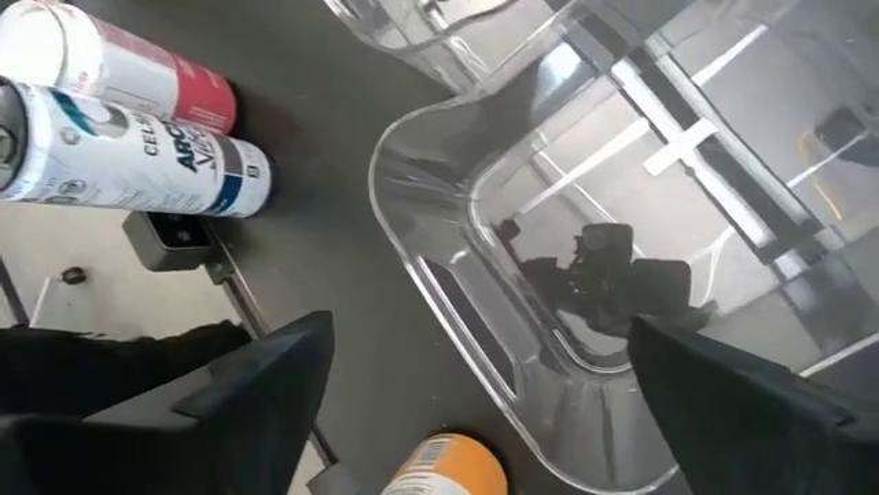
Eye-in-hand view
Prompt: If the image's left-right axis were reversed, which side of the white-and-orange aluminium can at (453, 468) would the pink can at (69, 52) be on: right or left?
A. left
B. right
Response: B

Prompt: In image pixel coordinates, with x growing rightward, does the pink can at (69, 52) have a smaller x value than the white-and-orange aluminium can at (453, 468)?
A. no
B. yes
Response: B

